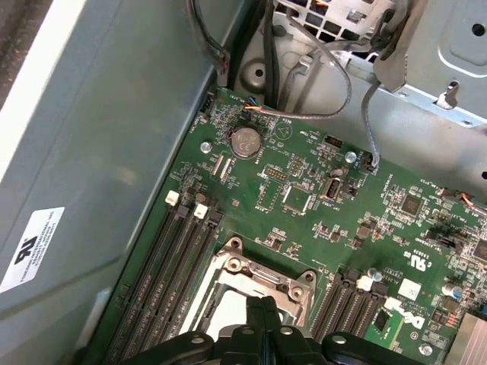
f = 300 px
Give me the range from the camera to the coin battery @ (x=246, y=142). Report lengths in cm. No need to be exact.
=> approximately 20 cm
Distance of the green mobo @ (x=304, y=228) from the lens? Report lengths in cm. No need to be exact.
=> approximately 21 cm
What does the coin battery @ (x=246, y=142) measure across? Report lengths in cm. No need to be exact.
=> approximately 2 cm
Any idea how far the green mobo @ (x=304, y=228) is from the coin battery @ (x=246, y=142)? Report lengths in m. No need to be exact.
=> approximately 0.07 m
